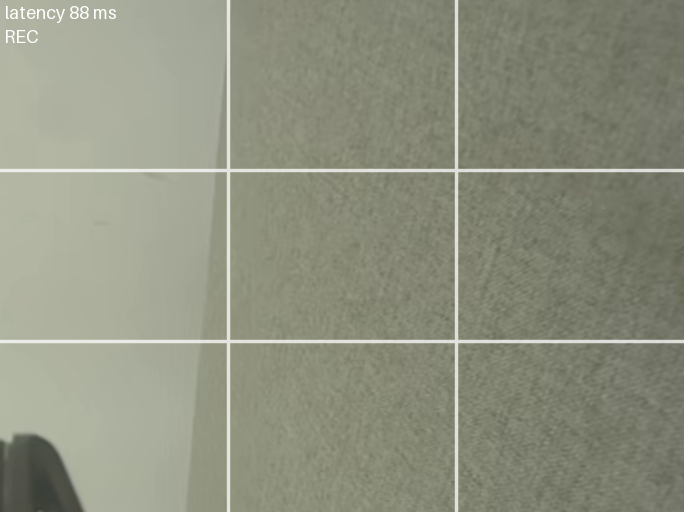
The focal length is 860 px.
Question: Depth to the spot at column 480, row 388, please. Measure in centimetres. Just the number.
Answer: 22.4

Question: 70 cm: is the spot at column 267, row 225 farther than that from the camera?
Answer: No

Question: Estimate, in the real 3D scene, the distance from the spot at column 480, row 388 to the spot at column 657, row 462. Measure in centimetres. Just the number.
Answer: 5.3

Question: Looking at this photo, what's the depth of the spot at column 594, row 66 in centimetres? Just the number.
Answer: 20.1

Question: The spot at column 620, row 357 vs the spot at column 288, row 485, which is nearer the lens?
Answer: spot at column 620, row 357

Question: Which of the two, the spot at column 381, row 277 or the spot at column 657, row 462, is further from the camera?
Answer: spot at column 381, row 277

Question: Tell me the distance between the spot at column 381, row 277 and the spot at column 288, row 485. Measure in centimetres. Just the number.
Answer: 10.5

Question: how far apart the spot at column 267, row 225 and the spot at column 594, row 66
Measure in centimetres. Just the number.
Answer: 19.3

